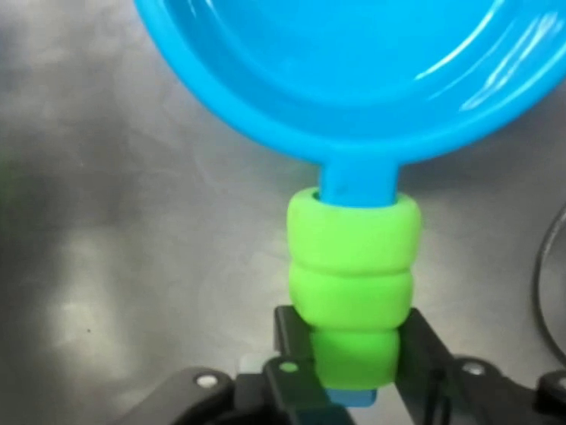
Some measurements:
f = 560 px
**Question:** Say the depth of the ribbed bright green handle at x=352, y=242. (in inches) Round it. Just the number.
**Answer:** 6

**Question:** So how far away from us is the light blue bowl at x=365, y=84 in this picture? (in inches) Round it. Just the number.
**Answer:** 6

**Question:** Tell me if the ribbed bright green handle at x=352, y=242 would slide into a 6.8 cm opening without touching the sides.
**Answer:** Yes

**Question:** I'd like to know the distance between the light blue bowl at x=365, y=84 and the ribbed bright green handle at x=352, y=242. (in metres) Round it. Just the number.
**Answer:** 0.04

